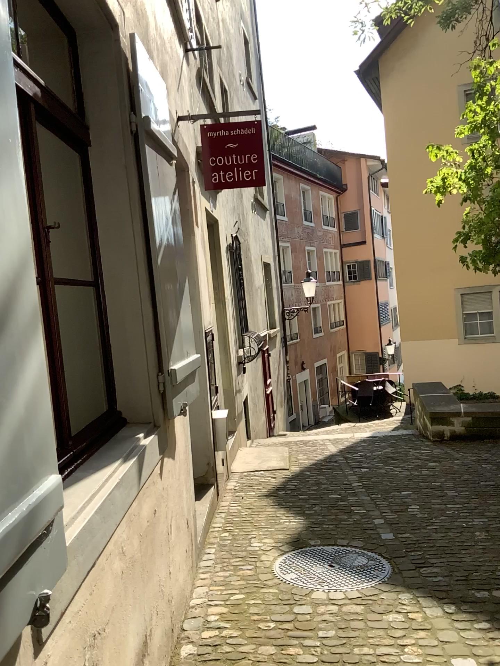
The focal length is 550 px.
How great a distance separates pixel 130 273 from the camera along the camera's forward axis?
2475 mm

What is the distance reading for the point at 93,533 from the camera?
1.55m

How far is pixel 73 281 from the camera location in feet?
8.43

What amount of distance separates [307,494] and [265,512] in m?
0.59

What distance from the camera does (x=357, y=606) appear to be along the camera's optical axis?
2.81m

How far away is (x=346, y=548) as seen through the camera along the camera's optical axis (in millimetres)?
3598

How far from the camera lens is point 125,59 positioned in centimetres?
247

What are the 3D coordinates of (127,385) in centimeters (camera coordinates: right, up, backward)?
(-55, -24, -249)

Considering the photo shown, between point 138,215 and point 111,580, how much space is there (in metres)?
1.53

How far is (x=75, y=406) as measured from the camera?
96.7 inches

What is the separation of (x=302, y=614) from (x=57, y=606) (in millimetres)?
1850

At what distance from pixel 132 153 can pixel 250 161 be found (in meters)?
1.66

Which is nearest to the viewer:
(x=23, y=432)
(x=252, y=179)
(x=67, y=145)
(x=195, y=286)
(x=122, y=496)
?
(x=23, y=432)

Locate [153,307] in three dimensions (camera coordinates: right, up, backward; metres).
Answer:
(-0.45, 0.11, -2.55)

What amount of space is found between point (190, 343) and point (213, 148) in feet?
5.15

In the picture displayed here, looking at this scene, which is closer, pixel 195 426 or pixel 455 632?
pixel 455 632

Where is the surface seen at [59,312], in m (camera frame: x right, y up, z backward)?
(-0.89, 0.09, -2.58)

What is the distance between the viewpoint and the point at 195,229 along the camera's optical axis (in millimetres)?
4656

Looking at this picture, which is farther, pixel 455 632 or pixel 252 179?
pixel 252 179

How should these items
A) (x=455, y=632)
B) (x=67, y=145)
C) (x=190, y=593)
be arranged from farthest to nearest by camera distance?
(x=190, y=593) > (x=455, y=632) > (x=67, y=145)

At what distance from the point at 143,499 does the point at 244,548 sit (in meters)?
1.76

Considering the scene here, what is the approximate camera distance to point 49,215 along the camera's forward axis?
251 cm
